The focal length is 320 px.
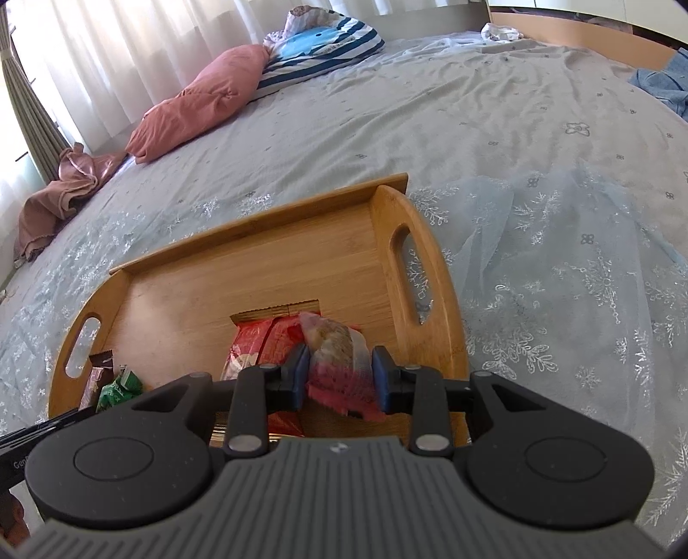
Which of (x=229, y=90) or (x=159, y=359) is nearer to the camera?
(x=159, y=359)

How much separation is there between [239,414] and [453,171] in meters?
0.301

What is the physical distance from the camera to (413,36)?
3.824 ft

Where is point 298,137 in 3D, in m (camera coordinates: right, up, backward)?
(-0.070, 0.230, -0.508)

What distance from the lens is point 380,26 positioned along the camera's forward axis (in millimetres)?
1124

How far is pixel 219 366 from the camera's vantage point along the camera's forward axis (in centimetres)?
21.2

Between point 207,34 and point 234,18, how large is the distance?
14.6 cm

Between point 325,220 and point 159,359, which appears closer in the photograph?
point 159,359

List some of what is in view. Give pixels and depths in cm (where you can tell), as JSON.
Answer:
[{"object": "tray", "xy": [258, 227], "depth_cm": 30.9}, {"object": "red nut packet", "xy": [262, 344], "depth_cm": 15.6}, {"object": "pink see-through snack packet", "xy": [339, 356]}]

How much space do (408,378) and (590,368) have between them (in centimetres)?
12.5

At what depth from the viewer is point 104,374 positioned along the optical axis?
0.218 metres

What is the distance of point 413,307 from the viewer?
192mm

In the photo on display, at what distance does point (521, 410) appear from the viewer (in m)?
0.068

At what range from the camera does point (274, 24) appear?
108.4 centimetres

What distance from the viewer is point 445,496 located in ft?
0.134

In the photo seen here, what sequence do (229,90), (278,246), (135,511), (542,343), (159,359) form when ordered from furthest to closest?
(229,90), (278,246), (159,359), (542,343), (135,511)

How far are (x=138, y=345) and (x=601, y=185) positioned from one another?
0.459 metres

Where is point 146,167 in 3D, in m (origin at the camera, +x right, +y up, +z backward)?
(-0.600, 0.327, -0.828)
